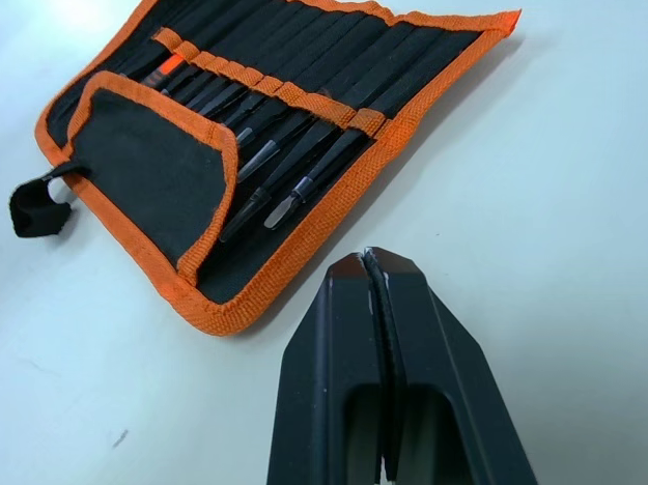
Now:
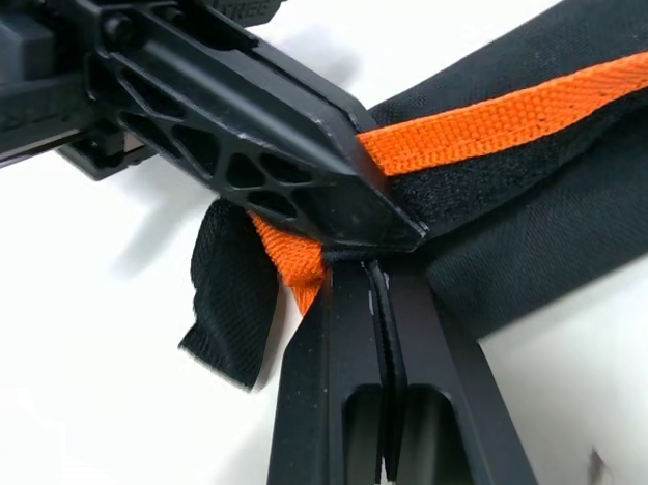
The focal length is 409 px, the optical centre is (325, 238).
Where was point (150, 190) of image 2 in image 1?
[33, 245]
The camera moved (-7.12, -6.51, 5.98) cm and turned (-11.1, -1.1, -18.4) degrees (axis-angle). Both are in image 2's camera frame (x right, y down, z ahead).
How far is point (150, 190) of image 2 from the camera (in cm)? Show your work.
Match in image 1: (33, 245)
Lens distortion: small
With the camera's turn undone = (33, 245) rotated by (11.1, 1.1, 18.4) degrees = (60, 72)
Disparity in y = 72 - 190 = -118 px
Pixels from centre = 72 - 238 = -166 px
Depth = (focal length · move down - pixels from centre · move ahead) / disparity = (409 · (-6.51) - (-166) · 5.98) / (-118) = (-2662.59 - (-992.68)) / (-118) = -1669.91 / (-118) = 14.2 cm
